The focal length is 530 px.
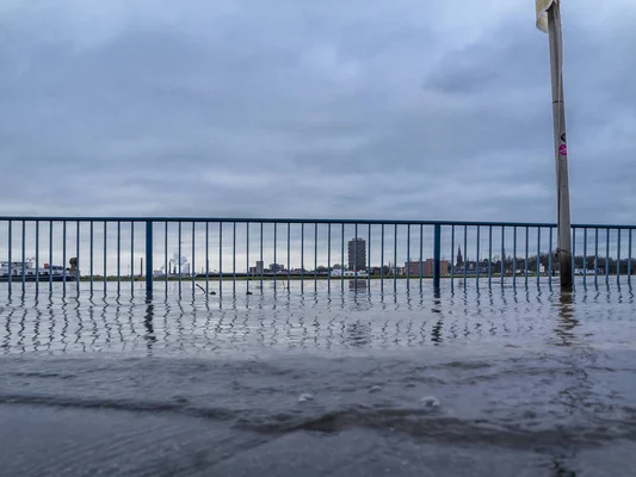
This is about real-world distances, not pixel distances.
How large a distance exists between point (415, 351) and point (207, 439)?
1.24 metres

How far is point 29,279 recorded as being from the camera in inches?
323

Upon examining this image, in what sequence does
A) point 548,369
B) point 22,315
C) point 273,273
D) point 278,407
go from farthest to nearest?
1. point 273,273
2. point 22,315
3. point 548,369
4. point 278,407

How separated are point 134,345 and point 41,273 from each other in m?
6.45

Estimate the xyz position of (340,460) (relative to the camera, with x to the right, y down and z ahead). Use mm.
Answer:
(46, 455, 1087)

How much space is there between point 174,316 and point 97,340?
1234mm

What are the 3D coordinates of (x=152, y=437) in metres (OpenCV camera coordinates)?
(-0.38, 0.46, 1.23)

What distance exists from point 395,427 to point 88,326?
261cm

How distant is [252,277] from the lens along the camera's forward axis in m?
8.53

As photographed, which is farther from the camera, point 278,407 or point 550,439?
point 278,407

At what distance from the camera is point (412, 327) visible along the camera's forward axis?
313 centimetres

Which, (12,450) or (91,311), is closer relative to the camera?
(12,450)

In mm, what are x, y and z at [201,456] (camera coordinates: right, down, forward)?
(-245, 457, 1121)

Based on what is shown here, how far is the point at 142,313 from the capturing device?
167 inches

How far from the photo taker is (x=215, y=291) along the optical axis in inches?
297

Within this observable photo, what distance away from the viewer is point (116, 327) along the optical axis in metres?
3.25

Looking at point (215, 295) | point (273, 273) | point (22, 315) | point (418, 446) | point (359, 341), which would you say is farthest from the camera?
point (273, 273)

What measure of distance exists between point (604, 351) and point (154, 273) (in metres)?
6.77

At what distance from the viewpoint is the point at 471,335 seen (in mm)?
2729

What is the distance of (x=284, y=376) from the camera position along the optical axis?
1.81 meters

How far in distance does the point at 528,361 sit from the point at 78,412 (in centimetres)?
154

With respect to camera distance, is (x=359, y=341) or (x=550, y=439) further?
(x=359, y=341)

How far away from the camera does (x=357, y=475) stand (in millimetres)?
1024
